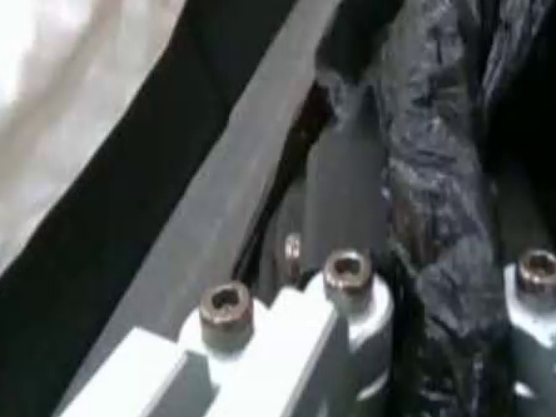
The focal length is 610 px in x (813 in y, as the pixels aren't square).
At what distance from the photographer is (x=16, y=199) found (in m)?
0.331

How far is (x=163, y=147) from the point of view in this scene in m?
0.458

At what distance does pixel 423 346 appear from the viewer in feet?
0.304

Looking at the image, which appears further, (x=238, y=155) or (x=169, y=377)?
(x=238, y=155)

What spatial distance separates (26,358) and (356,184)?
0.321 metres

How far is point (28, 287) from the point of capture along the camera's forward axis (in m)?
0.373

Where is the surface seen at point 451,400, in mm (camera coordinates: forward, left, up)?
(91, -26, -21)

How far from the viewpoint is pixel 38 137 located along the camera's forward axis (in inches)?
12.96

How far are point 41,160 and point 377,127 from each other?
263mm

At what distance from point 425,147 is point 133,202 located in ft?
1.185

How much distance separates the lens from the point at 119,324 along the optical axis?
0.434 meters

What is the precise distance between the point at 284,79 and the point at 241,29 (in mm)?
55

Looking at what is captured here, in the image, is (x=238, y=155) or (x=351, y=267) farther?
(x=238, y=155)

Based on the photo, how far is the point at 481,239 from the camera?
9.3cm

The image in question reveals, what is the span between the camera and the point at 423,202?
9.6 cm

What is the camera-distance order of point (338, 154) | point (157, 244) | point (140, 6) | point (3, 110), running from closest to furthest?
point (338, 154)
point (3, 110)
point (140, 6)
point (157, 244)

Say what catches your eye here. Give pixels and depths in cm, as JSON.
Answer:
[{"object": "black liner", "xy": [450, 93], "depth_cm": 10.1}]

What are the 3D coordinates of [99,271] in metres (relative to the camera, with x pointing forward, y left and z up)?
(0.420, 0.115, -0.030)
